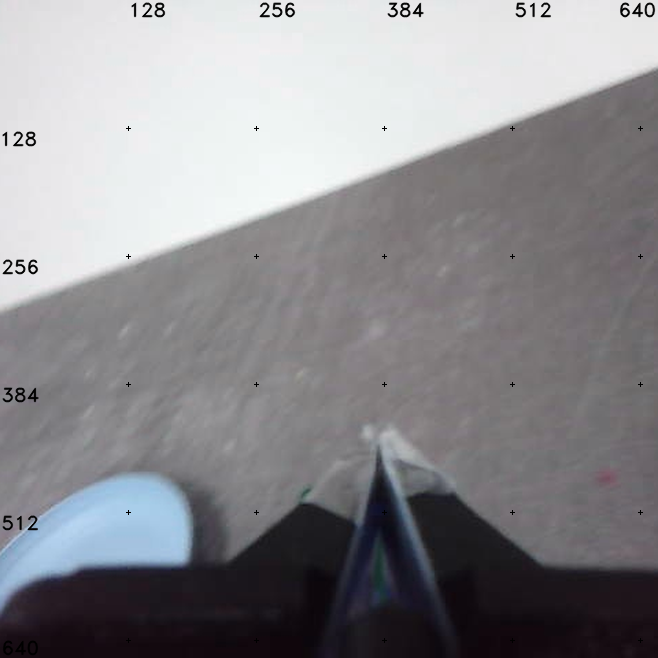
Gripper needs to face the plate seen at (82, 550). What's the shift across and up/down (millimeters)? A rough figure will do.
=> 218 mm to the left / 247 mm down
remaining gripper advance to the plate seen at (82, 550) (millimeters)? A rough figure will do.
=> 252 mm
